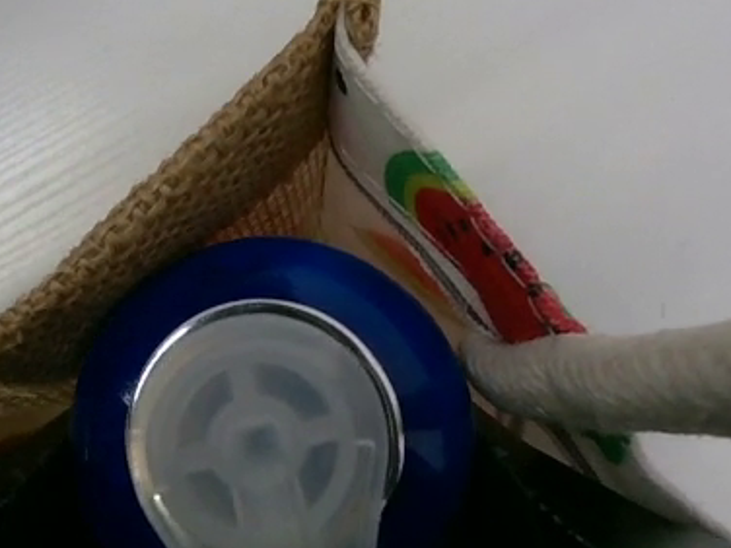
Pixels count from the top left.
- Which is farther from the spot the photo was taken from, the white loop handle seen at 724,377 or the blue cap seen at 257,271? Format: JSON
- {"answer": "blue cap"}
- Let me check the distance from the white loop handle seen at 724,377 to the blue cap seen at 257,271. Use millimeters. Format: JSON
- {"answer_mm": 56}
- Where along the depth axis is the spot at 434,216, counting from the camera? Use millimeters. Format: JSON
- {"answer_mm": 97}
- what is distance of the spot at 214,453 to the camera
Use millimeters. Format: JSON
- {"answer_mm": 88}
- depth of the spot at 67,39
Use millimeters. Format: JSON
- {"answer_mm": 246}
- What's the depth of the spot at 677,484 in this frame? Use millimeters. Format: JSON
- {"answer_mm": 237}
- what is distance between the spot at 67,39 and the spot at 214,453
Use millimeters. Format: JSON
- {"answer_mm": 203}
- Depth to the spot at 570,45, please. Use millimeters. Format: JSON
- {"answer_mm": 262}
